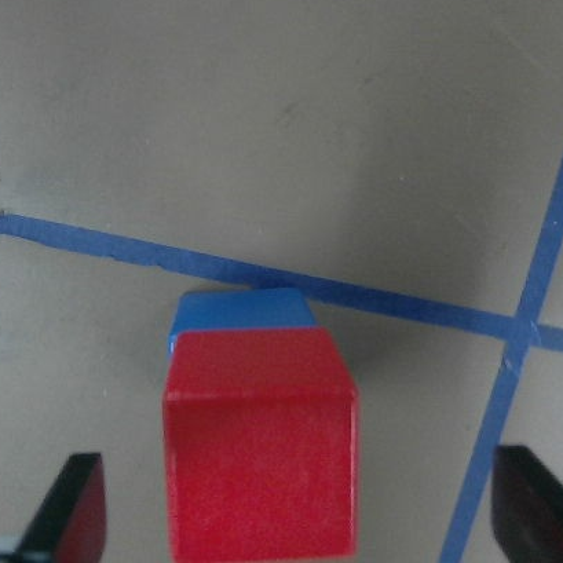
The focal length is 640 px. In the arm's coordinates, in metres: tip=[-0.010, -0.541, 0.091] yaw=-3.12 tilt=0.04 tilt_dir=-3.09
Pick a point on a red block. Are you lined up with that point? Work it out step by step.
Red block: pixel (260, 401)
Where the gripper would land: (293, 462)
Gap right in the image ≈ -0.008 m
Gap up in the image ≈ 0.016 m
Image right, in the arm's axes = (cos(yaw), sin(yaw)) = (cos(-3.12), sin(-3.12)) = (-1.000, -0.022)
Image up, in the arm's axes = (-sin(yaw), cos(yaw)) = (0.022, -1.000)
Move = gap right * image right + gap up * image up = -0.008 * (-1.000, -0.022) + 0.016 * (0.022, -1.000) = (0.008, -0.016) m
Goal = tip + move = (-0.010, -0.541) + (0.008, -0.016) = (-0.002, -0.557) m
Length of the move = sqrt(0.008^2 + (-0.016)^2) = 0.018 m
Lined up (within 0.02 m)? 0.018 < 0.02, so yes
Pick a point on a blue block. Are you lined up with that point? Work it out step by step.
Blue block: pixel (278, 307)
Where the gripper would land: (293, 462)
Gap right in the image ≈ 0.003 m
Gap up in the image ≈ 0.024 m
Image right, in the arm's axes = (cos(yaw), sin(yaw)) = (cos(-3.12), sin(-3.12)) = (-1.000, -0.022)
Image up, in the arm's axes = (-sin(yaw), cos(yaw)) = (0.022, -1.000)
Move = gap right * image right + gap up * image up = 0.003 * (-1.000, -0.022) + 0.024 * (0.022, -1.000) = (-0.002, -0.024) m
Goal = tip + move = (-0.010, -0.541) + (-0.002, -0.024) = (-0.012, -0.565) m
Length of the move = sqrt((-0.002)^2 + (-0.024)^2) = 0.024 m
Lined up (within 0.02 m)? 0.024 >= 0.02, so no
